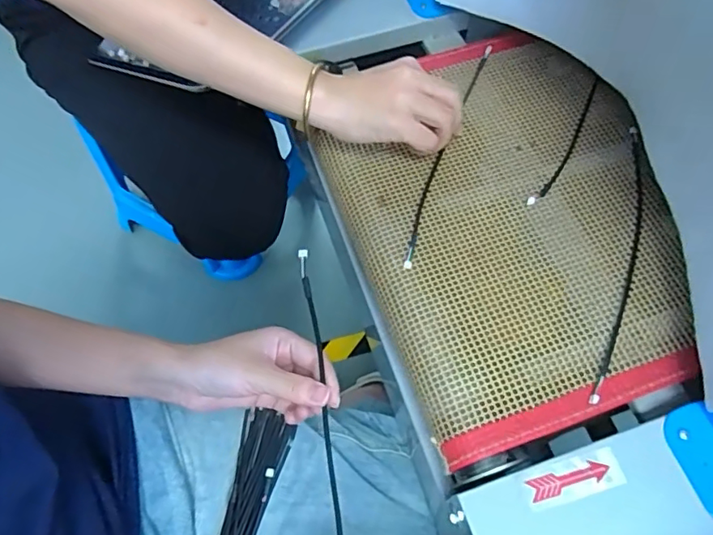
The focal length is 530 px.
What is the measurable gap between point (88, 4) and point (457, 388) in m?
0.42

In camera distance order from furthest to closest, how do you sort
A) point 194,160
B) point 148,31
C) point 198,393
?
1. point 194,160
2. point 148,31
3. point 198,393

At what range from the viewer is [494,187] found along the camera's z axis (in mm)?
490

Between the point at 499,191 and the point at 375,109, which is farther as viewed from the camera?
the point at 499,191

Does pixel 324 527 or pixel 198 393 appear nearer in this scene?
pixel 198 393

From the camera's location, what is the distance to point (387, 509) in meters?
0.50

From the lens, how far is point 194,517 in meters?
0.44

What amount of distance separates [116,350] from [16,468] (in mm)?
90

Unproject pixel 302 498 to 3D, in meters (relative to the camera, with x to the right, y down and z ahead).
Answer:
(-0.049, 0.208, 0.478)

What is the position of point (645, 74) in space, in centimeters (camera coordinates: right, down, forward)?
(22.6, -15.1, 41.6)

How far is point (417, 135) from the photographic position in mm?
458

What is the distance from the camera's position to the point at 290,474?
478 millimetres

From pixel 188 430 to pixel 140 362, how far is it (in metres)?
0.12

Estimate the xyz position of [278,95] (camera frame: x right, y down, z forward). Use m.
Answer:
(-0.066, -0.145, 0.446)

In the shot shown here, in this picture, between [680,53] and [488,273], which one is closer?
[680,53]

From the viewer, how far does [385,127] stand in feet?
1.47

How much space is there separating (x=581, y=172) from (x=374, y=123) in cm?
20.5

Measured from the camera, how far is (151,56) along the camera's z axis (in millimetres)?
438

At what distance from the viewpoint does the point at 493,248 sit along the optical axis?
0.47 meters

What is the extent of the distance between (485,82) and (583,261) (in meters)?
0.22

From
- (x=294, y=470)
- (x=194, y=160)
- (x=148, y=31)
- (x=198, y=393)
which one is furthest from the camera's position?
(x=194, y=160)

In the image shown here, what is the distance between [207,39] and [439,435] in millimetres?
360

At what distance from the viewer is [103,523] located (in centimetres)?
37.1
